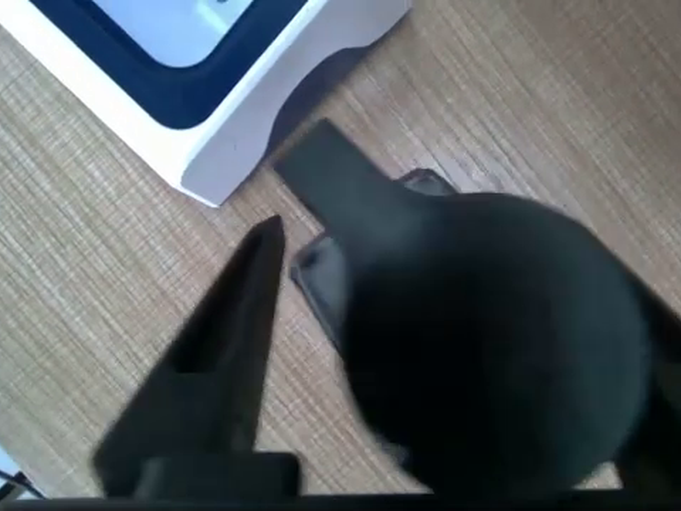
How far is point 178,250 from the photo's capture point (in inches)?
7.01

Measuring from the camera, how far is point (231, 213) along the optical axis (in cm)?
17.7

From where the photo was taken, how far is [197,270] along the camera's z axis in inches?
7.01

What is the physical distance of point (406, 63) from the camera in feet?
0.571

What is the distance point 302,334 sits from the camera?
17.8 centimetres

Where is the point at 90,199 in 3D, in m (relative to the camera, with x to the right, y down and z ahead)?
(-0.093, -0.021, 0.179)

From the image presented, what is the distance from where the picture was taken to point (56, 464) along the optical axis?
18.4 centimetres

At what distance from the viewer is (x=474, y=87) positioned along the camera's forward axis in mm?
174

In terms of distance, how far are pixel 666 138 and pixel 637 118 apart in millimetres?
14

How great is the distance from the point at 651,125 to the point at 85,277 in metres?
0.226

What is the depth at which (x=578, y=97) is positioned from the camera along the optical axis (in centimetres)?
17.3

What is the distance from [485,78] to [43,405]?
8.26 inches

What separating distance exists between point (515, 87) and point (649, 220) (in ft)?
0.244

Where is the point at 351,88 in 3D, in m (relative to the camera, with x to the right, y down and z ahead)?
(0.004, -0.063, 0.175)

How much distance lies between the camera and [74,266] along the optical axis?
180mm

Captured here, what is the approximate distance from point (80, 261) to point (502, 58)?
17.8 centimetres

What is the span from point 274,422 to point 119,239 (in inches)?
3.56

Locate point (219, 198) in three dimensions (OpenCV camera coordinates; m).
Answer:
(-0.042, -0.020, 0.166)
